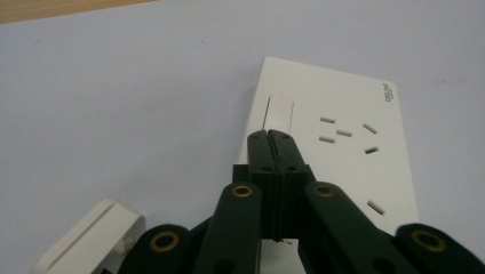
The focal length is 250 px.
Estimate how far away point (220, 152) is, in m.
0.148
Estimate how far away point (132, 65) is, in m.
0.179
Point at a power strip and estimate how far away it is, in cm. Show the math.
Location: (332, 106)
Opposite edges: (261, 69), (410, 172)
Apparent size = √((410 − 261)² + (172 − 69)²) = 181 px
True size ≈ 9.7 cm
Depth = focal length × true size / apparent size = 250 × 9.7 / 181 = 13.4 cm
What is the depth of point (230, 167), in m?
0.143
